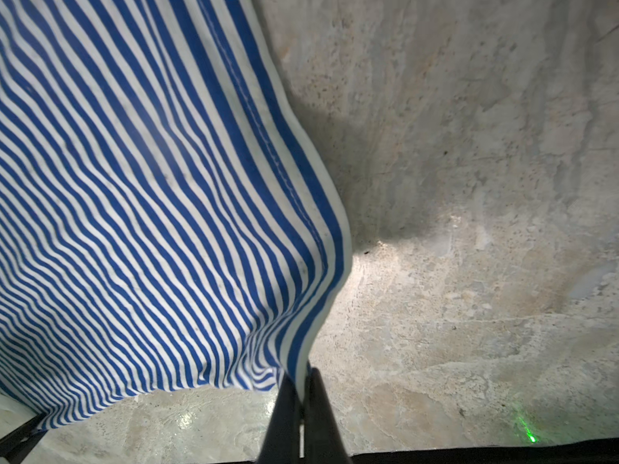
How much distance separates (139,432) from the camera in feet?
0.734

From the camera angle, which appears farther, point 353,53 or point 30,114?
point 30,114

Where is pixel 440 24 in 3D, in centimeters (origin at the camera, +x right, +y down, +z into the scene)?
(4.3, -6.4, 8.9)

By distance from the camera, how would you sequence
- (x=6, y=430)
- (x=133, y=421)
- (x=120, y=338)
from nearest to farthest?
(x=120, y=338) < (x=133, y=421) < (x=6, y=430)

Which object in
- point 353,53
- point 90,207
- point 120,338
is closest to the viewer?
point 353,53

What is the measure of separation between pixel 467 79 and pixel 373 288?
87mm

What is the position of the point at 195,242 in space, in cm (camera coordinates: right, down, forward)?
(-5.9, 0.5, 13.6)

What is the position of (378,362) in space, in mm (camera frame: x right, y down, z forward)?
(38, 67, 149)

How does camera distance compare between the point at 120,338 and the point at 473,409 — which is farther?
the point at 120,338

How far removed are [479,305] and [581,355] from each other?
0.051m

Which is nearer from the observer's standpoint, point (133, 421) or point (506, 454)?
point (506, 454)

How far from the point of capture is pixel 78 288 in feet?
0.538

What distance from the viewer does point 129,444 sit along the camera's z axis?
0.235 m

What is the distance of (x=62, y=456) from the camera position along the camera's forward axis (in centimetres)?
26.9

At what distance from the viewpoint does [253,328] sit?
0.492 ft

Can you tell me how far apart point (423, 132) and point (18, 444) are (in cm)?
37.3

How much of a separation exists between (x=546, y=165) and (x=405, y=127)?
0.052m

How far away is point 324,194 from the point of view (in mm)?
116

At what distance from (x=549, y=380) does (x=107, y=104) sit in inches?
9.41

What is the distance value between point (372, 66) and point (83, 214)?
0.523 feet

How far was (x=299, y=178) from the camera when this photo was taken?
0.115 metres

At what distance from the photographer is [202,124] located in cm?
11.0

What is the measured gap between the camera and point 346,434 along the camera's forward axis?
0.578 feet
